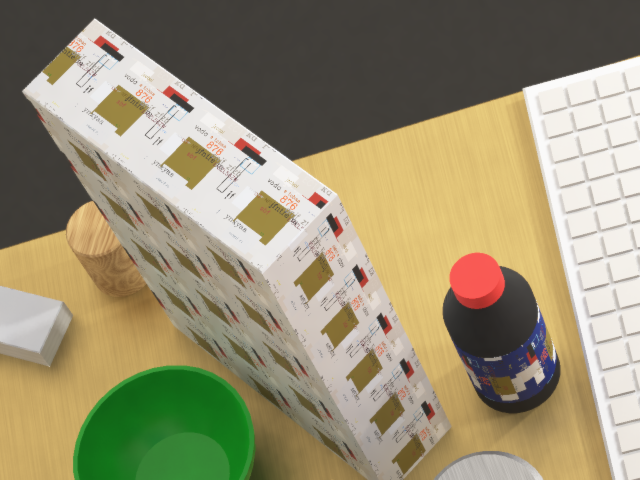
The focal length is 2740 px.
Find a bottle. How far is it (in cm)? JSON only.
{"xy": [500, 335], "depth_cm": 159.4}
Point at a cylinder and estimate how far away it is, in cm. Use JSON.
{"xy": [102, 253], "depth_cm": 173.8}
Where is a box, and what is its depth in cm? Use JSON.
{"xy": [242, 252], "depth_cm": 143.3}
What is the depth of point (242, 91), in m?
2.889
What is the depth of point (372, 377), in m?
1.571
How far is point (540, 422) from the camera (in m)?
1.666
